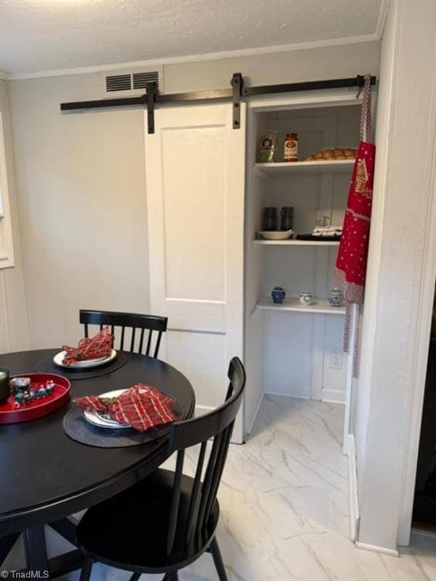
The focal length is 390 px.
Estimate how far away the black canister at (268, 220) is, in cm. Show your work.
Endpoints: (270, 206), (269, 231)
True size ≈ 17.5 cm
Size in the image = √((270 - 269)² + (231 - 206)²) = 25 px
Distance = focal length × true size / size in the image = 390 × 17.5 / 25 = 273.0 cm
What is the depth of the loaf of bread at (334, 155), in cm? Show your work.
Endpoints: (306, 158), (355, 157)
True size ≈ 29.8 cm
Size in the image = √((355 - 306)² + (158 - 157)²) = 49 px
Distance = focal length × true size / size in the image = 390 × 29.8 / 49 = 237.2 cm
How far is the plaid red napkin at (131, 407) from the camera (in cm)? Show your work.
Endpoints: (74, 400), (176, 418)
True size ≈ 34.2 cm
Size in the image = √((176 - 74)² + (418 - 400)²) = 104 px
Distance = focal length × true size / size in the image = 390 × 34.2 / 104 = 128.3 cm
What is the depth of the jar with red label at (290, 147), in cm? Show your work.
Endpoints: (291, 133), (290, 162)
True size ≈ 18.4 cm
Size in the image = √((291 - 290)² + (162 - 133)²) = 29 px
Distance = focal length × true size / size in the image = 390 × 18.4 / 29 = 247.4 cm
